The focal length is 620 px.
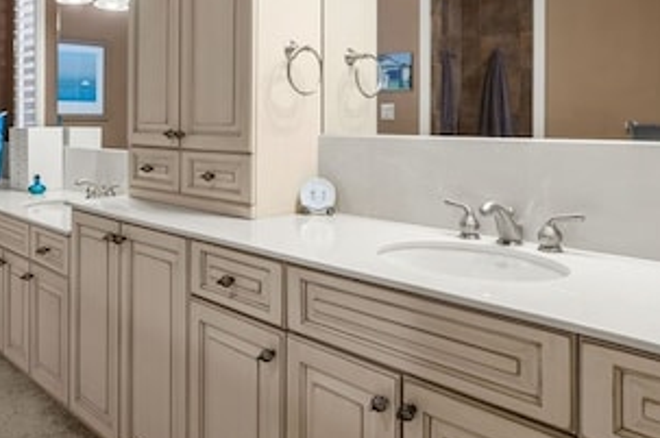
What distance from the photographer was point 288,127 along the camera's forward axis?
2.07 meters

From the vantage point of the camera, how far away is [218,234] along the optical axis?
169cm

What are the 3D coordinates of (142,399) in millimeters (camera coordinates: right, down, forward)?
(-588, 546, 1966)

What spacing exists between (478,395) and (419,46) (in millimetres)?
1184

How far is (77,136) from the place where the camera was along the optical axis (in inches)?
136

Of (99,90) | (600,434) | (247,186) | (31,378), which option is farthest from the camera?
(99,90)

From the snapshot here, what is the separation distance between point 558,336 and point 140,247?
127 cm

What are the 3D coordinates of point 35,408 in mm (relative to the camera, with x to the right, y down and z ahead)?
(-1201, 753, 2539)

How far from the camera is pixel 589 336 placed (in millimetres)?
1033

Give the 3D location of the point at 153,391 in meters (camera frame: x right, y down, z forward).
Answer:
(-0.54, 0.51, 1.92)

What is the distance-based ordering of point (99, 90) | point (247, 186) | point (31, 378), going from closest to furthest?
point (247, 186), point (31, 378), point (99, 90)

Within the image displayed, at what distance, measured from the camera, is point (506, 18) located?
1769 mm

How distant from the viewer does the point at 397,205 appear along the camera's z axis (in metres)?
1.99

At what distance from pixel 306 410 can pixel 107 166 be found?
2164 millimetres

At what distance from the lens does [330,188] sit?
2102 mm

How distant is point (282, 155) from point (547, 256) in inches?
35.1

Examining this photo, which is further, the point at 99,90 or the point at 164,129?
the point at 99,90

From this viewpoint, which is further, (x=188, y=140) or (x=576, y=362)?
(x=188, y=140)

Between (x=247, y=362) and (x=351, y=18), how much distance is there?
1.23 meters

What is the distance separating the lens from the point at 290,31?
2031mm

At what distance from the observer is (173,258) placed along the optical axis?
179cm

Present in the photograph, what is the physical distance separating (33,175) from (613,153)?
3.03m

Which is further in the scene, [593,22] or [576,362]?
[593,22]
